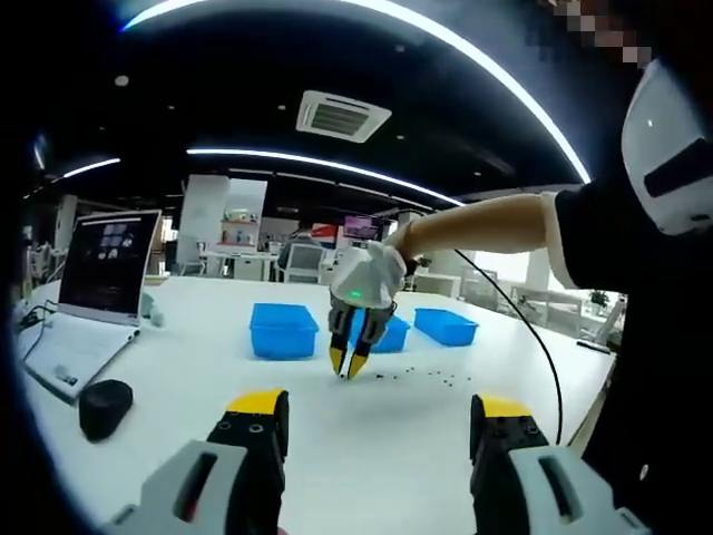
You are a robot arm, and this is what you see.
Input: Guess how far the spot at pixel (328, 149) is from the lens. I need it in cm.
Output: 309.6 centimeters.
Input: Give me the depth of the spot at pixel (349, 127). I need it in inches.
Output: 89.4 inches.
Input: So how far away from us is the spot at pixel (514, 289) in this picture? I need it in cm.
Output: 420.8 centimeters.
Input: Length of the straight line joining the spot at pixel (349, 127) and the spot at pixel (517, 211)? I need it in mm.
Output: 2751 millimeters.
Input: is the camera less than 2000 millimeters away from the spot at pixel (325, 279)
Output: No.
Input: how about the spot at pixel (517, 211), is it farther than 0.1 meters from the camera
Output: Yes.
